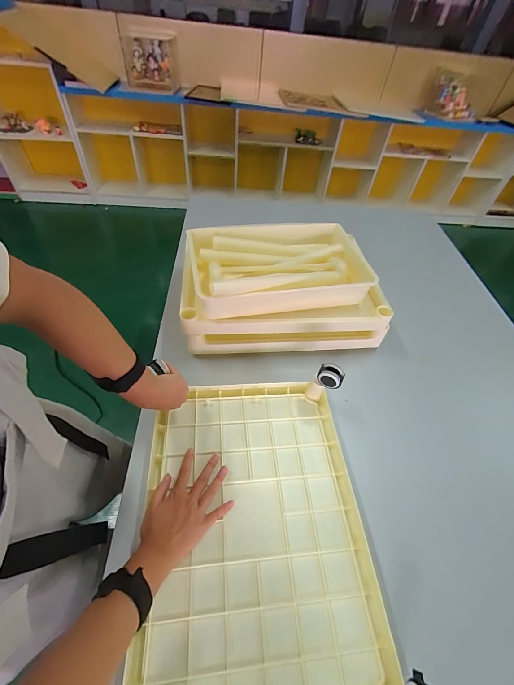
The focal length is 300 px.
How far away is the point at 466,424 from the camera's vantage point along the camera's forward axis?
805 mm

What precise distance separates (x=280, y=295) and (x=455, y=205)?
2.47 meters

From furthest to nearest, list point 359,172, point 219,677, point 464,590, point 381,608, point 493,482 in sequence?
1. point 359,172
2. point 493,482
3. point 464,590
4. point 381,608
5. point 219,677

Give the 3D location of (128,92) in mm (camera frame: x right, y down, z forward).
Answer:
(-824, -1599, 1910)

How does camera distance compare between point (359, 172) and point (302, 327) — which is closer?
point (302, 327)

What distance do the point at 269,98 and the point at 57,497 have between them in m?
2.38

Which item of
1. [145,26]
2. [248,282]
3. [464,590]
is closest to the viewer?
[248,282]

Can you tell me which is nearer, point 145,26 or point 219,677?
point 219,677

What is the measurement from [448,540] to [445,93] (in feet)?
8.13

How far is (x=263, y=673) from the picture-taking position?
37.8 cm

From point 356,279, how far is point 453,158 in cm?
219.8

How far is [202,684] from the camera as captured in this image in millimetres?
367

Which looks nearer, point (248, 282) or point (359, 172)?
point (248, 282)

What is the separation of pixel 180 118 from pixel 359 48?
1.14 m

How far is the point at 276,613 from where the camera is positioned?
1.352 ft

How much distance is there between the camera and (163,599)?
16.24 inches

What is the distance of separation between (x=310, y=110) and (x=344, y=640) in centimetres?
233.8

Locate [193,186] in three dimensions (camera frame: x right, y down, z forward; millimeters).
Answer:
(-506, -1256, 2399)

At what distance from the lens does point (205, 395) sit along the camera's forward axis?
24.08 inches

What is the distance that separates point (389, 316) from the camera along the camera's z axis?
26.66 inches

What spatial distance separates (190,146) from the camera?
2172mm

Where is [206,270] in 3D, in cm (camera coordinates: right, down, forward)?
(-12.7, -17.9, 74.3)

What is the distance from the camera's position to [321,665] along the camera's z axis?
1.261 feet
